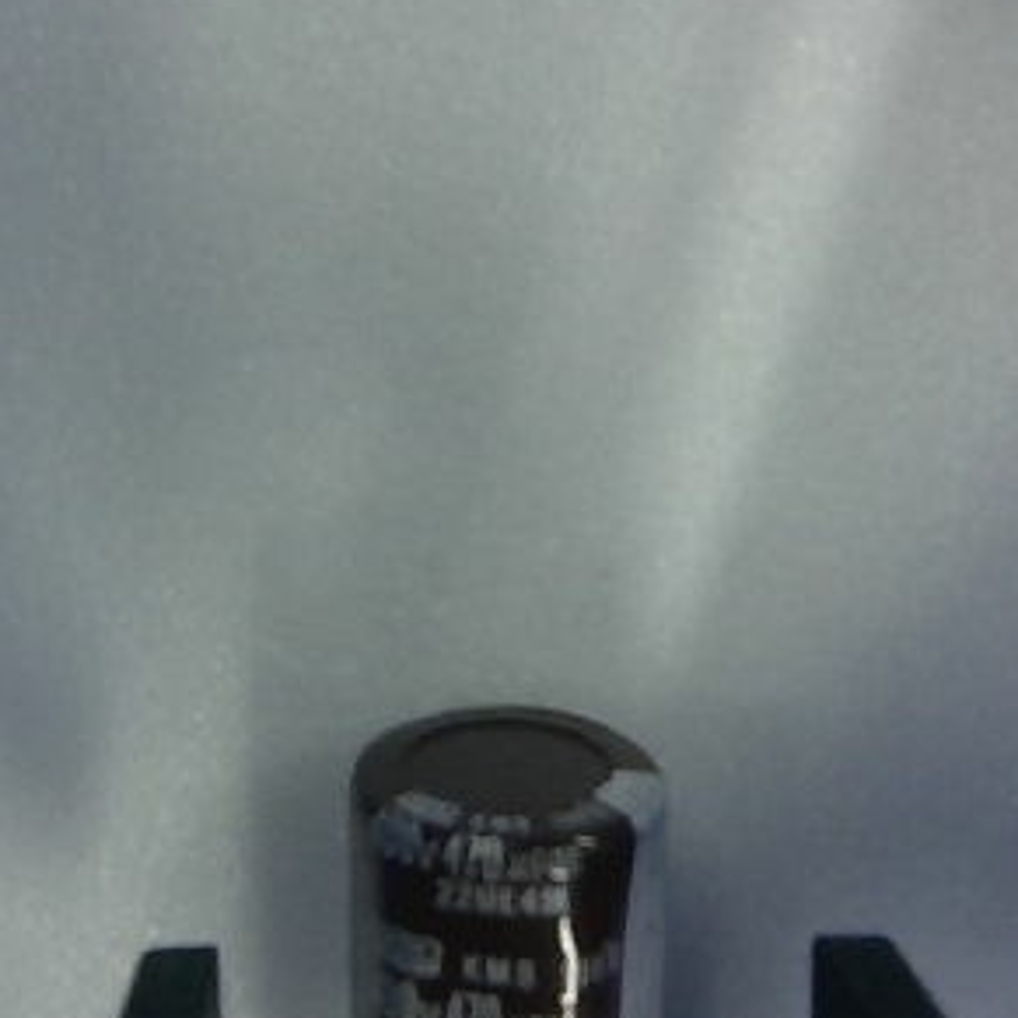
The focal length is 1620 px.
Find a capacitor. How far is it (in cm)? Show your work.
Position in the image: (505, 820)
Endpoints: (355, 986), (655, 986)
Size in pixels = 655 - 355 = 300 px
Real size ≈ 3.1 cm
Depth = focal length * real size / size in pixels = 1620 * 3.1 / 300 = 16.7 cm
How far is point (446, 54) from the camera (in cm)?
17.5
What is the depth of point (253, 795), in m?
0.194
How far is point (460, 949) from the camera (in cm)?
15.9
